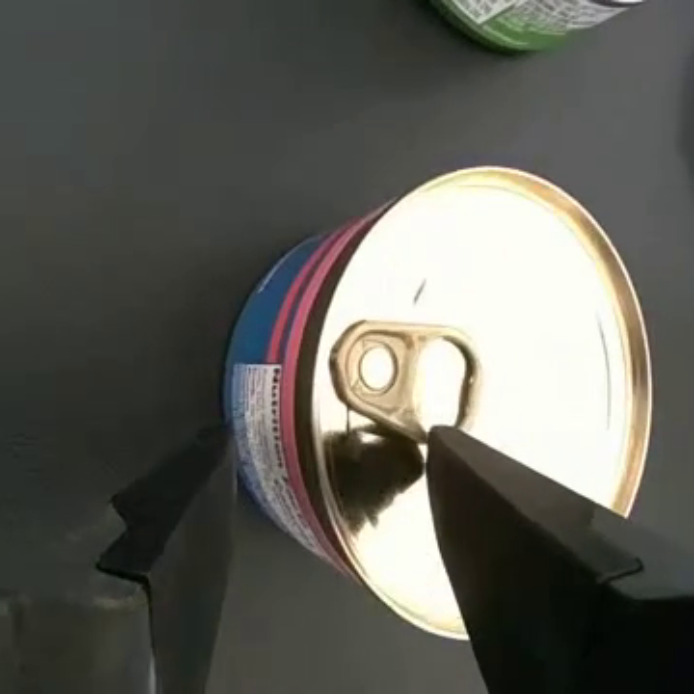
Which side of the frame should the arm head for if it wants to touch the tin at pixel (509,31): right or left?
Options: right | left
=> right
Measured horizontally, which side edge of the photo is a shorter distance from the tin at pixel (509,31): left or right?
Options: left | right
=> right
